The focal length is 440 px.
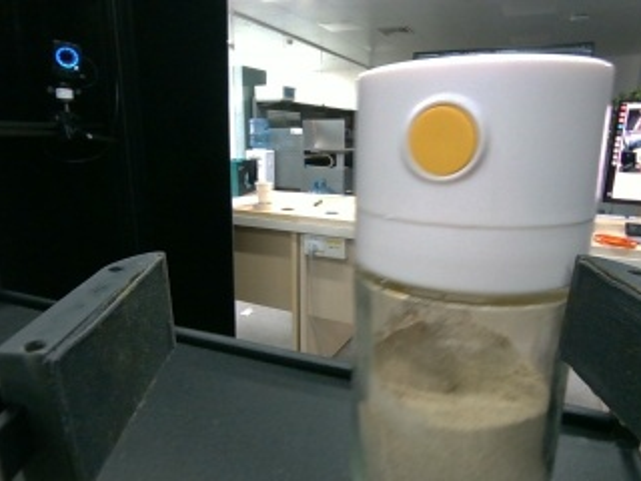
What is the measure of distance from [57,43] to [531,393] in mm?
1297

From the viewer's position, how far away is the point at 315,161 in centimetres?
486.2

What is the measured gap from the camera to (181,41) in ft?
4.304

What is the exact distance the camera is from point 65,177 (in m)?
1.214

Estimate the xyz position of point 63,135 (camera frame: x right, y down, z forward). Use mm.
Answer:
(-661, -270, 1119)

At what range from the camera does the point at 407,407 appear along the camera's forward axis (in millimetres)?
113

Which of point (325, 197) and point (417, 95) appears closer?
point (417, 95)

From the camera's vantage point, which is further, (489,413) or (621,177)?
(621,177)

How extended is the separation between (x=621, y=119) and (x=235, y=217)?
4.939 ft

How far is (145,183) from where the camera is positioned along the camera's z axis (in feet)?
4.250

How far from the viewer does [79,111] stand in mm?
1164

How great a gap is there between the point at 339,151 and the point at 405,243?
4.741 m

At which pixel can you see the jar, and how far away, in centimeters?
[471,271], 10.2 centimeters

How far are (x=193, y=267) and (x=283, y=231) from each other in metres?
0.353

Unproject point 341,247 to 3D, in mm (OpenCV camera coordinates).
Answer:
(71, 24, 1469)

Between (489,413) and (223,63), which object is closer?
(489,413)

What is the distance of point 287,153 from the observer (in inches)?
190.25

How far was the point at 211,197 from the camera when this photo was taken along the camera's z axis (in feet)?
5.022
